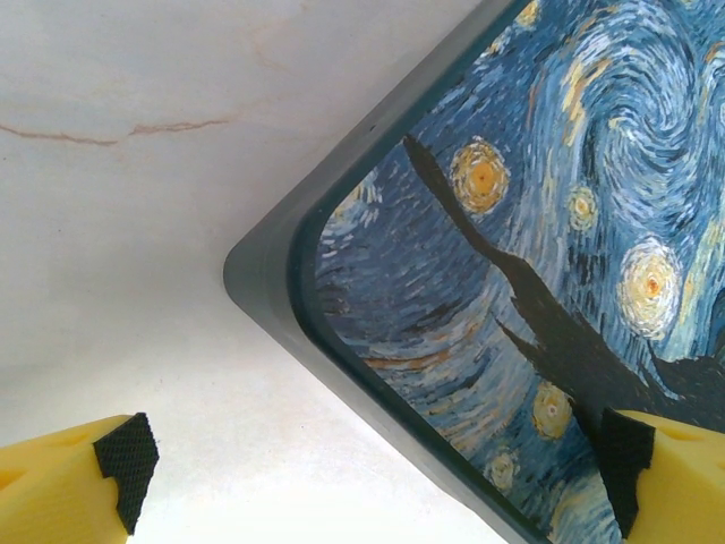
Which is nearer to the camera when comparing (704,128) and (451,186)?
(451,186)

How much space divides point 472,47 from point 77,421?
125 millimetres

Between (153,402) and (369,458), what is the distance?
7.1 cm

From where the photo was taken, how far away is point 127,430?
0.09 m

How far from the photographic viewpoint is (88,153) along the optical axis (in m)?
0.11

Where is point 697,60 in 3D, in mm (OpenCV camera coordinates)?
(88, -55, 116)

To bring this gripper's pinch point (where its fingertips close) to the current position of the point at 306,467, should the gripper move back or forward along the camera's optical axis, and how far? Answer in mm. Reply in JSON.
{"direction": "forward", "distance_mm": 45}

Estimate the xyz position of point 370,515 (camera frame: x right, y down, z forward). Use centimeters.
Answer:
(0.3, 8.2, 14.8)

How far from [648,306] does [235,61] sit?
0.13 meters

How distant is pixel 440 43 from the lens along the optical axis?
0.16 meters

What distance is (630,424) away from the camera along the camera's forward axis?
0.08m

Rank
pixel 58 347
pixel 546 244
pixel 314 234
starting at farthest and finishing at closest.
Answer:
1. pixel 58 347
2. pixel 546 244
3. pixel 314 234

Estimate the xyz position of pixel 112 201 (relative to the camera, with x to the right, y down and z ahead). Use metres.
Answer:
(-0.066, -0.018, 0.116)

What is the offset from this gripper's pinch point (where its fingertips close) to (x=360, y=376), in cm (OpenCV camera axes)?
(-0.2, -1.8, -2.4)

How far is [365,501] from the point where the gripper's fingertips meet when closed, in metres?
0.07

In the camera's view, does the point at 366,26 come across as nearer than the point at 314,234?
No

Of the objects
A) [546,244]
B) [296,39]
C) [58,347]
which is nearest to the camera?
[546,244]

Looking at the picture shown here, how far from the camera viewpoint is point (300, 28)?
0.14 meters

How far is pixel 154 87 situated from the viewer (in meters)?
0.12

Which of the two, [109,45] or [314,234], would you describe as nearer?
[314,234]

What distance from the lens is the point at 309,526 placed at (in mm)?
138

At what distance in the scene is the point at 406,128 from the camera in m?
0.07

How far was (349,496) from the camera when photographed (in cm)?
14.5

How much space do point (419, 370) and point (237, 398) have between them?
2.93 inches

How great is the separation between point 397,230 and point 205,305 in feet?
0.24

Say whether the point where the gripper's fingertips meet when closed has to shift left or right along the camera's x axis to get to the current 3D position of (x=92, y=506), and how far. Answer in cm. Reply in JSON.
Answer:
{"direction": "left", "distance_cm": 4.8}

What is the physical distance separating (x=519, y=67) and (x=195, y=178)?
88 mm
